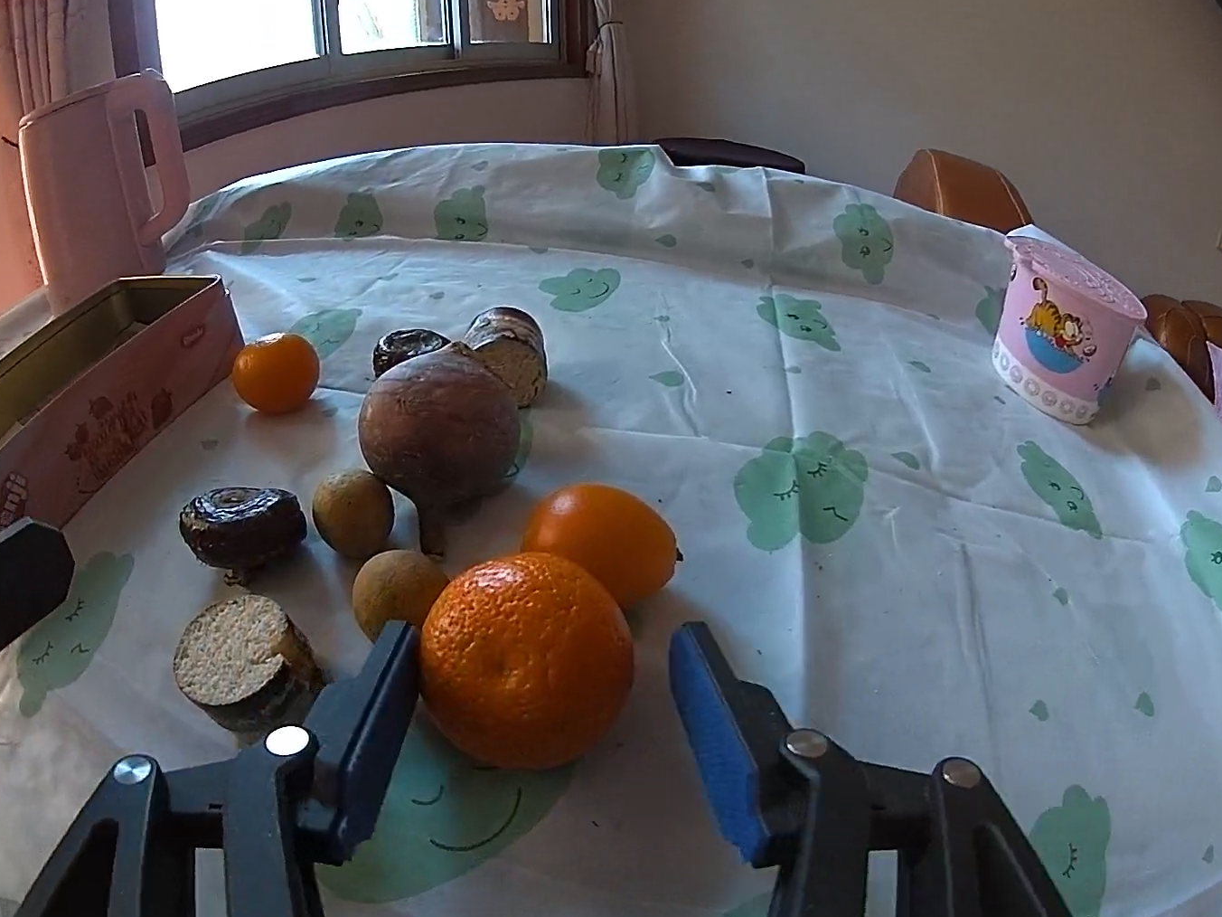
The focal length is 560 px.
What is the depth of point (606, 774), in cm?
11.5
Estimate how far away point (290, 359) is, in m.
0.213
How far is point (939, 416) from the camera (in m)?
0.214
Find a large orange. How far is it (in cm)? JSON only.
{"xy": [528, 664], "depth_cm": 10.0}
